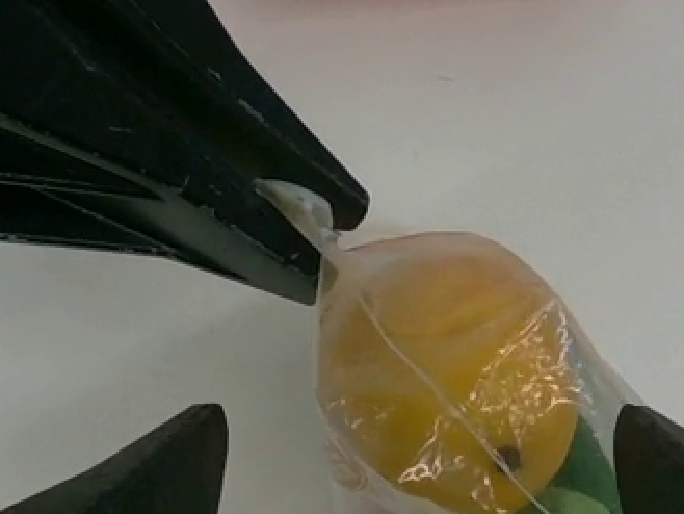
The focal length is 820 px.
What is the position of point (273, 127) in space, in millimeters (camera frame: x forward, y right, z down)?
(132, -10, -20)

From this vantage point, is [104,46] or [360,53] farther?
[360,53]

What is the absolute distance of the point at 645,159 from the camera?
46.2cm

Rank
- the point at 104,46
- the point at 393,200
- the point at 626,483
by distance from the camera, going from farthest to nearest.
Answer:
the point at 393,200 → the point at 626,483 → the point at 104,46

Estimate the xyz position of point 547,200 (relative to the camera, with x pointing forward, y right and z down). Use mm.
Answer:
(431, 110, -30)

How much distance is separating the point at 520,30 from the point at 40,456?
0.34m

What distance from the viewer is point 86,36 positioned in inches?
4.47

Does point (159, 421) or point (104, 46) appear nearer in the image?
point (104, 46)

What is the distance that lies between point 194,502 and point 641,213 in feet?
1.23

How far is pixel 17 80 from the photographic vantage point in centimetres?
10.1

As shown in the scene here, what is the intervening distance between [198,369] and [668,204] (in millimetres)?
280

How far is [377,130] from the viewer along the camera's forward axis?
41.6 centimetres

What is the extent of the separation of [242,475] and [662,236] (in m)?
0.27

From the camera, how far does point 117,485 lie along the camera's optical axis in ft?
0.34

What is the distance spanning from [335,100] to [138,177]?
306 mm

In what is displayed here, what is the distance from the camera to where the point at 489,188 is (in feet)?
1.39

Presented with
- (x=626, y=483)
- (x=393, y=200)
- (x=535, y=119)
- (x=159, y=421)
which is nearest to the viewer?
(x=626, y=483)

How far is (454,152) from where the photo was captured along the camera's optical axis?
42.4cm

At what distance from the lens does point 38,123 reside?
10.4 centimetres

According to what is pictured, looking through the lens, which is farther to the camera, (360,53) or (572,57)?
(572,57)

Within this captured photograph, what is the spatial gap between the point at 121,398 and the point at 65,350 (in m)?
0.03

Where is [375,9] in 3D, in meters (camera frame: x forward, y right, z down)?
(0.442, 0.019, -0.131)

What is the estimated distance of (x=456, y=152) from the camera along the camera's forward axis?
42.5 centimetres
